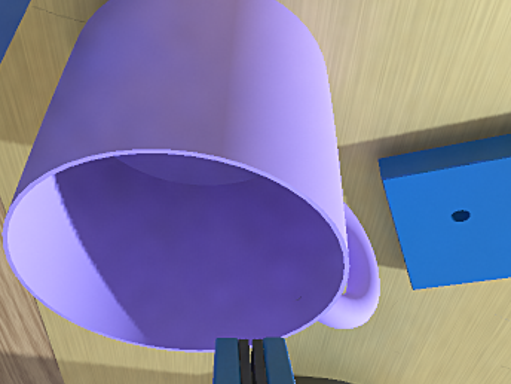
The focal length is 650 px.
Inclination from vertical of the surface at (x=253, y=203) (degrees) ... 2
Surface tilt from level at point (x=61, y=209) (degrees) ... 89
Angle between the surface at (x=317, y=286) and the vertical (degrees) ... 0
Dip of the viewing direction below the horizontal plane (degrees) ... 41
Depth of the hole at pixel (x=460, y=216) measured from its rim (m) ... 0.004
